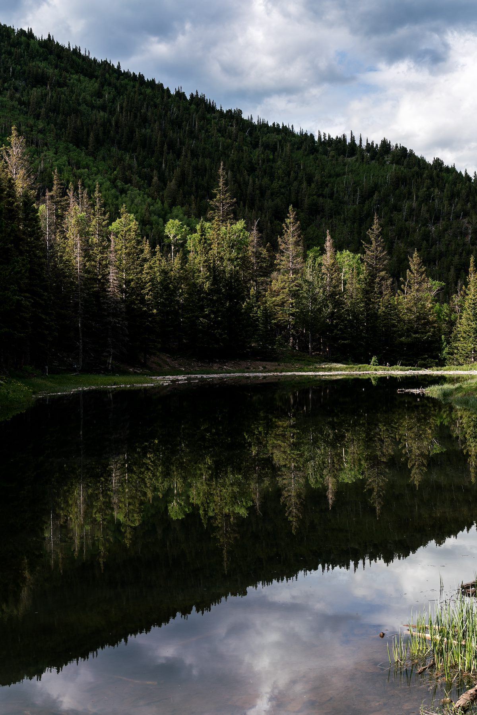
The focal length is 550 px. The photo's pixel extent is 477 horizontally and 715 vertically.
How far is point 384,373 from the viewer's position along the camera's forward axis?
72.9m

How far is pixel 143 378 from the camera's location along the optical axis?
58.6 metres

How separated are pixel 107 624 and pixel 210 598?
1628 millimetres

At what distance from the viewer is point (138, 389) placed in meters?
47.7

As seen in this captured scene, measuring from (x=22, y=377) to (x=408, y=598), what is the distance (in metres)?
41.6

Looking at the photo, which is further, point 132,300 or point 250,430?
point 132,300

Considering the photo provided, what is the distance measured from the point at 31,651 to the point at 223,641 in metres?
2.51

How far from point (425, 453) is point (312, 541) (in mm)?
10102

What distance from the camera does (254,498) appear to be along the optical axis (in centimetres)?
1433

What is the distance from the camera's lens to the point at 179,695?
6191mm

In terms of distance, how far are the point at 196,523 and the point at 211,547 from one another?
1.66 meters

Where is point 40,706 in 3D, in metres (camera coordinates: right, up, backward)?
(-2.17, -3.84, -6.07)

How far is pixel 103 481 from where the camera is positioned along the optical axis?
16.2 metres

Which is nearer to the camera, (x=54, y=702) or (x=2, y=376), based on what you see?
(x=54, y=702)

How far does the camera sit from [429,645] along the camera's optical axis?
684 cm

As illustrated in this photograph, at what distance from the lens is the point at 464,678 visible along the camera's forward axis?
19.9 ft

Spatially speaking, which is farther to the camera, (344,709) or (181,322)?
(181,322)

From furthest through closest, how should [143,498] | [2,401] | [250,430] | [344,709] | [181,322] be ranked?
[181,322], [2,401], [250,430], [143,498], [344,709]

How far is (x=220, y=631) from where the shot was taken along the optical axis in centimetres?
765

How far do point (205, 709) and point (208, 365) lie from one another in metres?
67.8

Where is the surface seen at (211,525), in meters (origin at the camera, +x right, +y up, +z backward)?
(-0.60, -3.71, -12.22)

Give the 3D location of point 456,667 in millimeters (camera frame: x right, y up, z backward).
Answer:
(2504, -3563, -6352)

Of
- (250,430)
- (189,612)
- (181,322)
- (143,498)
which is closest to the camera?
(189,612)
